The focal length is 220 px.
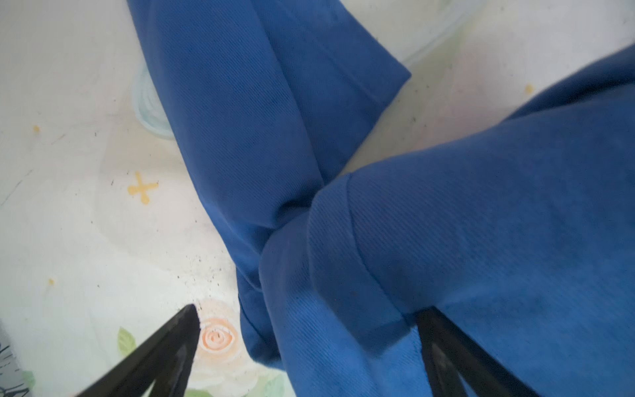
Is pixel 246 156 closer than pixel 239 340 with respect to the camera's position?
Yes

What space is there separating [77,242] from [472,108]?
32.2 cm

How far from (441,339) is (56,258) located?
275 mm

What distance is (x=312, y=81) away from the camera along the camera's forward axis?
0.511 ft

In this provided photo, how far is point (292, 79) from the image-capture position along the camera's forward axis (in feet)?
0.507

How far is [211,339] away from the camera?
0.198 m

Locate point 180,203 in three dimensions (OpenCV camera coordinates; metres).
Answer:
(-0.102, 0.009, 0.175)

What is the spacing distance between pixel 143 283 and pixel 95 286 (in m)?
0.041

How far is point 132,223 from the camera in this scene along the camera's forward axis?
177 millimetres

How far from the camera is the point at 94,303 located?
19.0 cm

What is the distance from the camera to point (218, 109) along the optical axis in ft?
0.435

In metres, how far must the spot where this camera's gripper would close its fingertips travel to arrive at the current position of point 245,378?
0.168

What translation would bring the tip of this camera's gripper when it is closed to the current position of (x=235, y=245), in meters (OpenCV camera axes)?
(-0.055, -0.014, 0.070)

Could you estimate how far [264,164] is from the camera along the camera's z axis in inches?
5.37

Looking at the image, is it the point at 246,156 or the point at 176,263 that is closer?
the point at 246,156

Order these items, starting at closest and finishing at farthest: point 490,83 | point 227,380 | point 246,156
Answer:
point 246,156 → point 490,83 → point 227,380

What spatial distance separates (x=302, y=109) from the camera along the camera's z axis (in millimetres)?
158

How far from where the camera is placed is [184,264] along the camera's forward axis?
184mm

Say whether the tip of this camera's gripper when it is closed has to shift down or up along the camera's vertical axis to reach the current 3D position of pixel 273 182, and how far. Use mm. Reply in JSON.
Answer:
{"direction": "up", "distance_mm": 56}

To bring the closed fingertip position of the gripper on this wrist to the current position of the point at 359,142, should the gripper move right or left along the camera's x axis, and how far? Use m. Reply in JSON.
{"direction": "right", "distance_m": 0.037}

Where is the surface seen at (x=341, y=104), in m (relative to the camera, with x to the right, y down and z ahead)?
(0.022, -0.059, 0.159)

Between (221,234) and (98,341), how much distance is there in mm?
158

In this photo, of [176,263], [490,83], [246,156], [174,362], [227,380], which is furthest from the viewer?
[227,380]

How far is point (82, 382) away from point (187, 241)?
0.170 meters

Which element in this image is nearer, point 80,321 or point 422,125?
point 422,125

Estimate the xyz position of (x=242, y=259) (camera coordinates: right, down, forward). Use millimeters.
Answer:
(-50, 47, 165)

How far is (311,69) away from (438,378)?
0.551 ft
